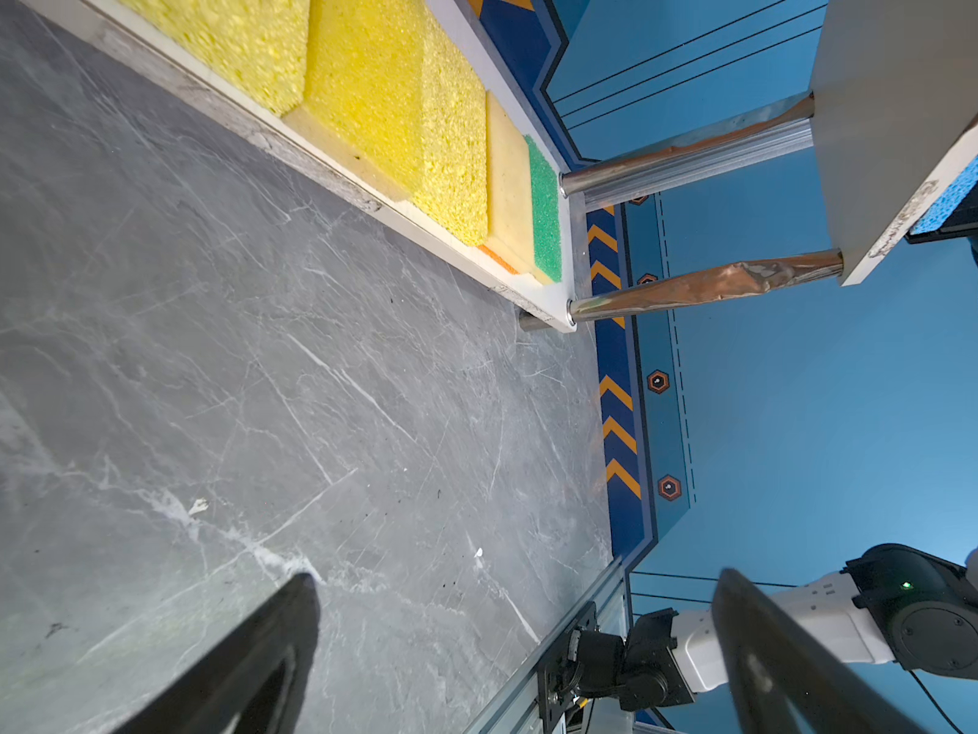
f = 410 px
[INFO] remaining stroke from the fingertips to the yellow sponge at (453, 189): 21.9 centimeters
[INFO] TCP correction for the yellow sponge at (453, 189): 3.7 centimeters to the left / 6.1 centimeters up
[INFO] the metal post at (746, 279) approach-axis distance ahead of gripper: 33.9 centimeters
